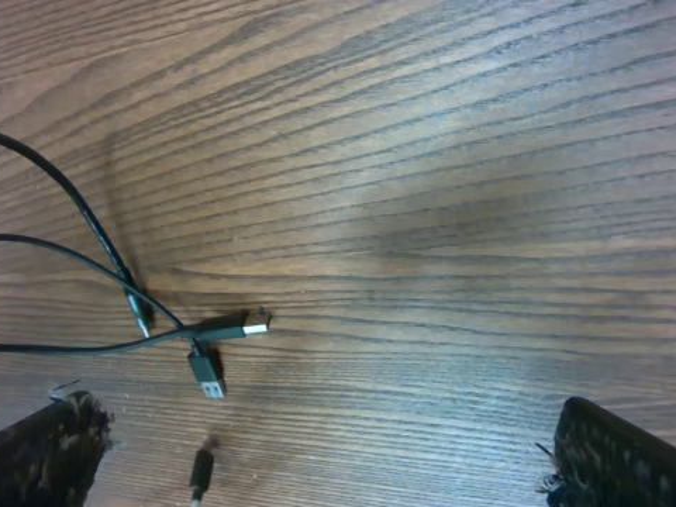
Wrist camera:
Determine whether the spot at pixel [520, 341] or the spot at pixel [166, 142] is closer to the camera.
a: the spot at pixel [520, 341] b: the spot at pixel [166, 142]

a

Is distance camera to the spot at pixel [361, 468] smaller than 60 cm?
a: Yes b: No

a

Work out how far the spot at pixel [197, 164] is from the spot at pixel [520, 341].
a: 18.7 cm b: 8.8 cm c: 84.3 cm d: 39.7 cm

a

